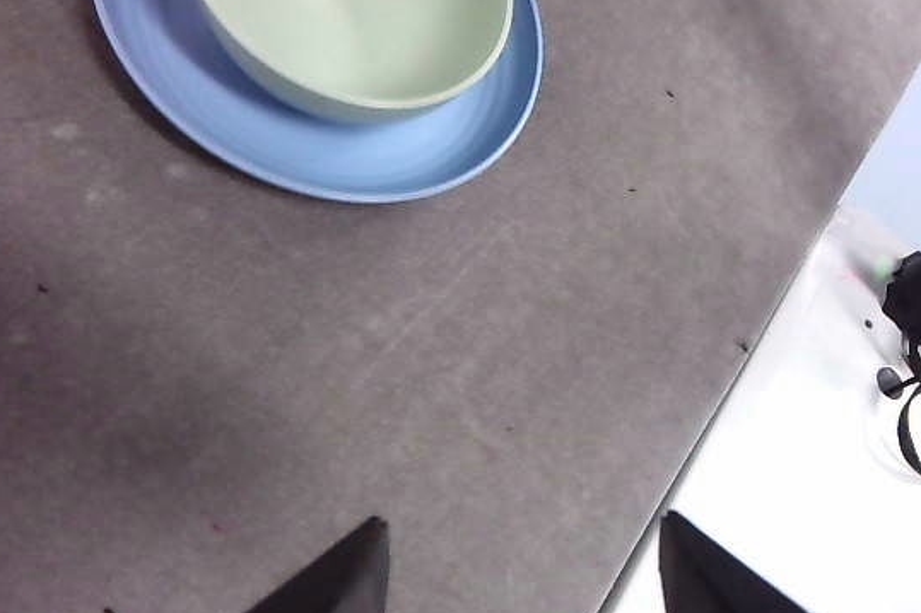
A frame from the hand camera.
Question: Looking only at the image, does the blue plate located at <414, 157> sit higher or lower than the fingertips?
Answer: Higher

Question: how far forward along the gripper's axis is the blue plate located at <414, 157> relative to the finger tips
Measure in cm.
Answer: 28.1 cm

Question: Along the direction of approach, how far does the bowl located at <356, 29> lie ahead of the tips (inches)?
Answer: 12.4 in

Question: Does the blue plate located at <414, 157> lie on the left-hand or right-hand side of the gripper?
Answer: Left

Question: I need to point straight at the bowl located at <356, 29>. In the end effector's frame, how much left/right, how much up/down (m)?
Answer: 0.086 m left / 0.085 m up

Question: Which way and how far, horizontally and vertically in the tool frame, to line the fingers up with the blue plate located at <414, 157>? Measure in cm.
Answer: 5.6 cm left / 2.7 cm up

